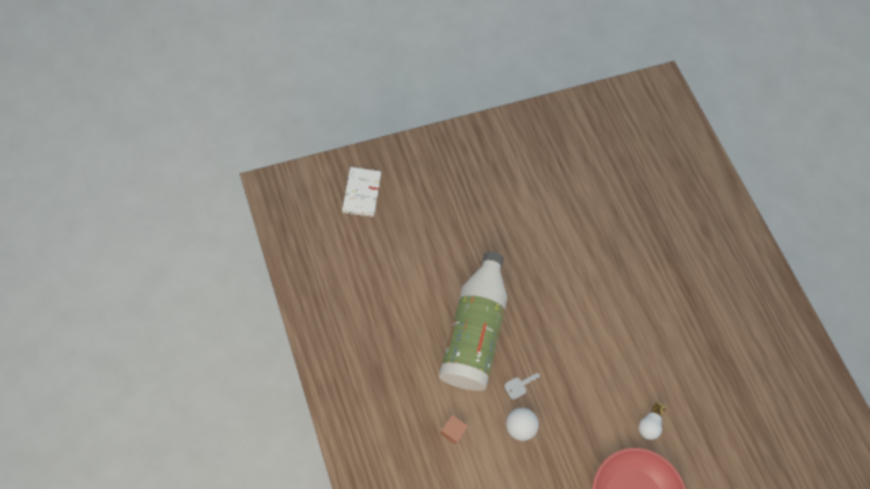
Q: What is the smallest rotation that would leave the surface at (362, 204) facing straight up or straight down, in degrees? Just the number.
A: 1
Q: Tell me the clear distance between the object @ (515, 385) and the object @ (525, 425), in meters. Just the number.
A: 0.021
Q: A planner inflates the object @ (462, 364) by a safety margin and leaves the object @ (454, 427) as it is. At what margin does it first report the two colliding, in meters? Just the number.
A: 0.044
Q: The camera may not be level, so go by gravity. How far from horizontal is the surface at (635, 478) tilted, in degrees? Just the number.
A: 0
